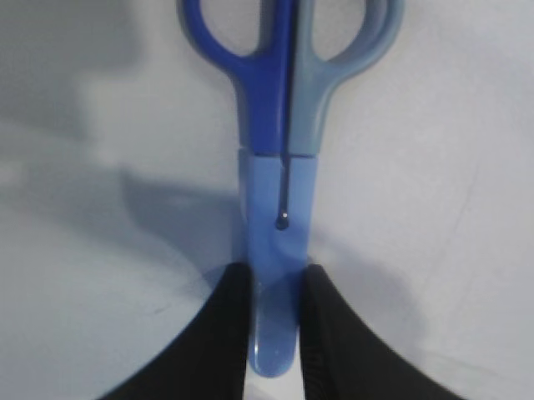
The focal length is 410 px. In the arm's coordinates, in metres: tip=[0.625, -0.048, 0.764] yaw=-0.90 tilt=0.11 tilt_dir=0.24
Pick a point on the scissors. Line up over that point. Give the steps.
Scissors: pixel (284, 125)
Going straight down, the gripper lands at: (275, 294)
Offset right in the image ≈ 0.001 m
Offset up in the image ≈ 0.050 m
Image right, in the arm's axes = (cos(yaw), sin(yaw)) = (cos(-0.90), sin(-0.90)) = (0.622, -0.783)
Image up, in the arm's axes = (-sin(yaw), cos(yaw)) = (0.783, 0.622)
Move = offset right × image right + offset up × image up = 0.001 × (0.622, -0.783) + 0.050 × (0.783, 0.622) = (0.040, 0.030) m
Target = tip + move = (0.625, -0.048) + (0.040, 0.030) = (0.665, -0.018) m
Length of the move = √(0.040² + 0.030²) = 0.050 m
Lined up to begin with (within 0.02 m)? 0.050 ≥ 0.02, so no
